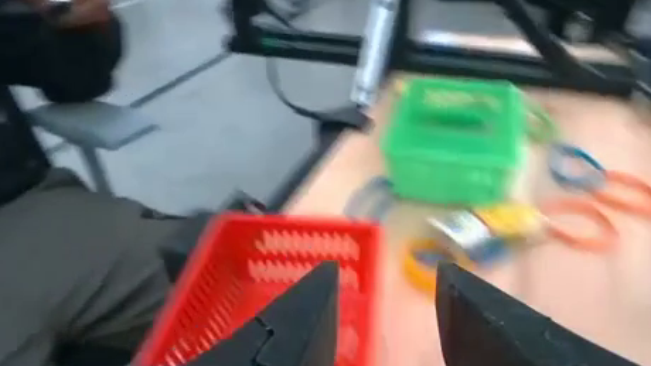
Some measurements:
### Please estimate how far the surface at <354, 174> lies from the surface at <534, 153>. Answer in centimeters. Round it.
19

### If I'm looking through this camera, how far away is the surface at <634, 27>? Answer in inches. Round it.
32

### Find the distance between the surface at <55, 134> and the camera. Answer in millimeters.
760

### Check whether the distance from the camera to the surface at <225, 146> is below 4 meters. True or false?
true

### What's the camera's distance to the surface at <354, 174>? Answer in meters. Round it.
0.45

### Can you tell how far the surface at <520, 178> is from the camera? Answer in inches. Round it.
17

